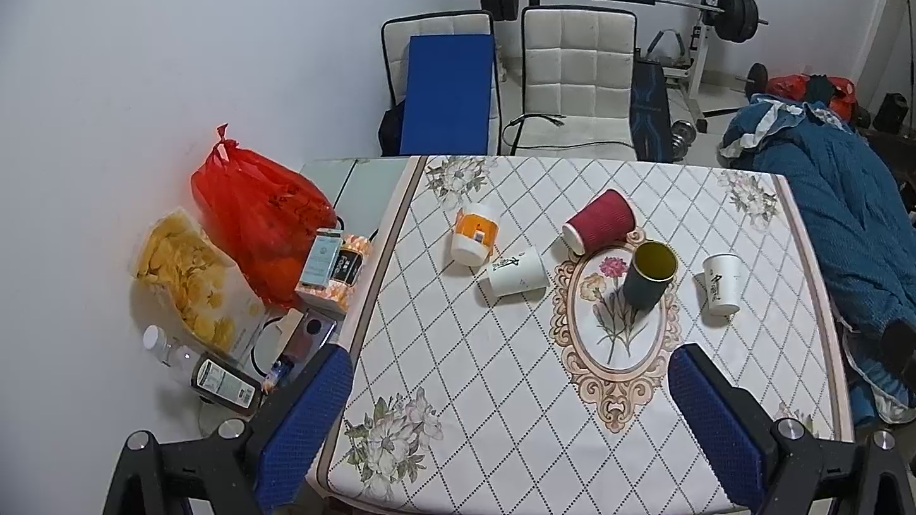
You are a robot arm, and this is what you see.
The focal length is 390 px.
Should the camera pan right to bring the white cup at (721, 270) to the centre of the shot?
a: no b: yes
b
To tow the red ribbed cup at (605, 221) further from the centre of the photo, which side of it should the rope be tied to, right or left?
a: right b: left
a
